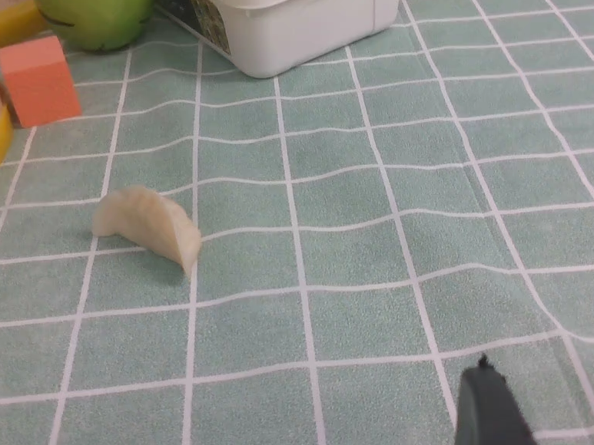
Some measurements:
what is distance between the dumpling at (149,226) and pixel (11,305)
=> ~2.7 inches
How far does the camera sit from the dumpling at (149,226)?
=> ~12.2 inches
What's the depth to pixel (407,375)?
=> ~10.1 inches
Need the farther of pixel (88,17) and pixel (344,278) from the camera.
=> Pixel (88,17)
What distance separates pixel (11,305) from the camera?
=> ~11.7 inches
